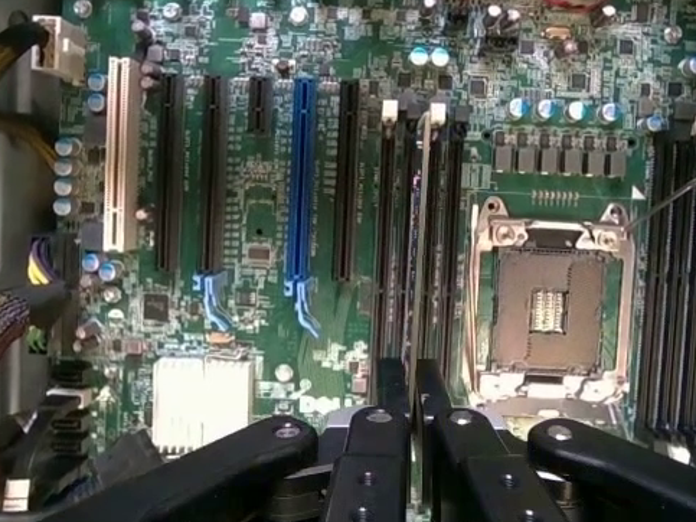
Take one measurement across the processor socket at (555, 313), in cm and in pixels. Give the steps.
Physical span ≈ 7.7 cm
Opposite edges: (465, 309), (629, 318)
Span in the image = √((629 − 465)² + (318 − 309)²) = 164 px
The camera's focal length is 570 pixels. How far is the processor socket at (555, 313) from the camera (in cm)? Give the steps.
Depth = focal length × physical span ÷ span in the image = 570 × 7.7 ÷ 164 = 26.8 cm
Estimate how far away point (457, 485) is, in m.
0.094
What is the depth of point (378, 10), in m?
0.260
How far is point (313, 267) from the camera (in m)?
0.265
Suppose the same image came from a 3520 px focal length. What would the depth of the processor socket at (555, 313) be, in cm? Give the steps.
Depth = focal length × physical span ÷ span in the image = 3520 × 7.7 ÷ 164 = 165.3 cm
